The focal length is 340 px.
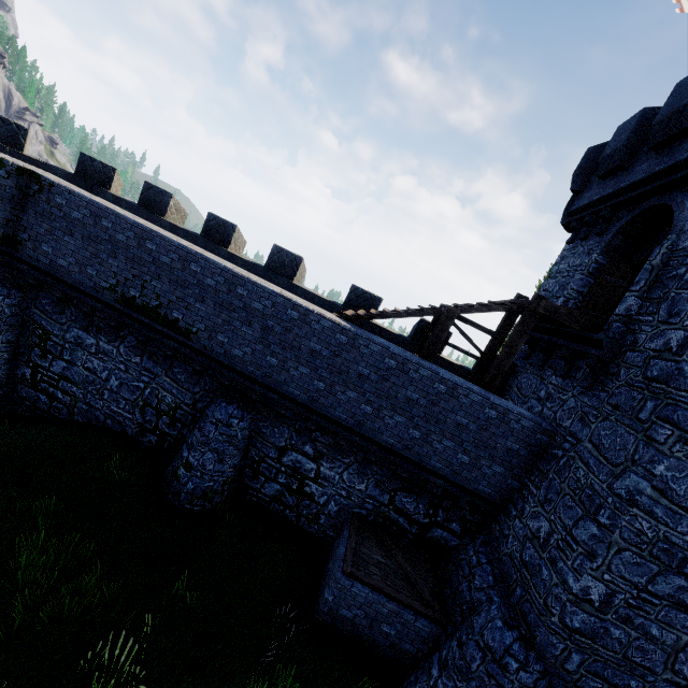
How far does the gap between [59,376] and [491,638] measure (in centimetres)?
1419

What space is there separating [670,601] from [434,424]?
5363mm

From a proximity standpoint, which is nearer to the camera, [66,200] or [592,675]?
[592,675]

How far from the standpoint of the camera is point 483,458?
9516 millimetres

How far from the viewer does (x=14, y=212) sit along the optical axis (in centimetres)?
1024

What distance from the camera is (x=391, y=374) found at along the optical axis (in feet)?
31.2

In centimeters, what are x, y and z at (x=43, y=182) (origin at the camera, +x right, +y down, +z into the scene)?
(-879, -473, 1006)

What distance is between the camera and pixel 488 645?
6984 mm

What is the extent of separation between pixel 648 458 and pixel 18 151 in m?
21.0

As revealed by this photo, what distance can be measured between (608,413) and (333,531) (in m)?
8.36

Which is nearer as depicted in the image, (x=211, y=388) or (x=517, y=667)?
(x=517, y=667)

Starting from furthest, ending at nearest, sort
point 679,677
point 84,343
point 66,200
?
point 84,343
point 66,200
point 679,677

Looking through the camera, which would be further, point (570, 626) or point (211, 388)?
point (211, 388)

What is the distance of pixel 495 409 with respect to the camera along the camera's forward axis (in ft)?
30.5

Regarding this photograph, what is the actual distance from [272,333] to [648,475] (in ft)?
28.8

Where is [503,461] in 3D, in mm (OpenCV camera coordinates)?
(4387, 3235, 9453)

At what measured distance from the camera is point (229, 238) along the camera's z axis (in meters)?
14.0

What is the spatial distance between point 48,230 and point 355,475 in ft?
38.8

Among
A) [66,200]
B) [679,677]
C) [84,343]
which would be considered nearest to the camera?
[679,677]

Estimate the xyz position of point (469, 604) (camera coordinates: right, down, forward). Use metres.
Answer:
(2.99, 6.22, 8.20)

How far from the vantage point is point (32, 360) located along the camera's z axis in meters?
11.6

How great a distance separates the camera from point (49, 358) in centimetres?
1146

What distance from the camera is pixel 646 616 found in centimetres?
640
